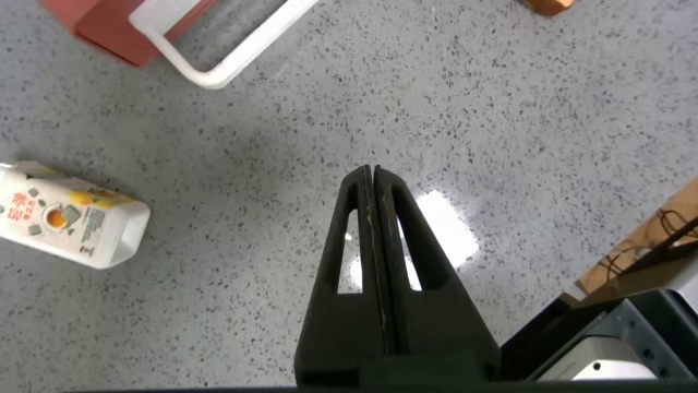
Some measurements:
[request] How far does the camera sit from the white carton at (71, 213)? Use m. Digits only.
[reply] 0.210
[request] What's the depth to the handle at (238, 61)? Use m. Digits only.
[reply] 0.210
[request] please estimate depth for point (503, 51)
Use m. Digits only.
[reply] 0.268
[request] Quick one: depth of point (648, 123)? Use m. Digits only.
[reply] 0.284
[request] how far away is point (33, 68) from the camera in this shot
Use m. Digits only.
[reply] 0.239
[request] Could you estimate how far point (450, 254) is from the camera? Use m. Digits only.
[reply] 0.279
[request] Is point (482, 162) nearer the camera than point (340, 330) is? Yes or no?
[reply] No
[request] What's the camera's distance to point (518, 362)? Use m. Digits only.
[reply] 0.383
